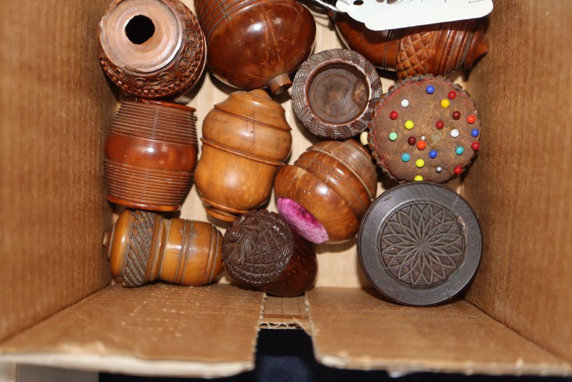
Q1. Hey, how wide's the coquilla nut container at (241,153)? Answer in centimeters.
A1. 3

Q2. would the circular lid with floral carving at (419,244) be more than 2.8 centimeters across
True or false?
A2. true

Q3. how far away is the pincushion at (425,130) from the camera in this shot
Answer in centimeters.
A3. 24

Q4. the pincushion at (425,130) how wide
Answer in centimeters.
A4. 4

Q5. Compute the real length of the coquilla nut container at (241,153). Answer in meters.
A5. 0.06

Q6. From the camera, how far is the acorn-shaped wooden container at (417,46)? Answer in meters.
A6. 0.25

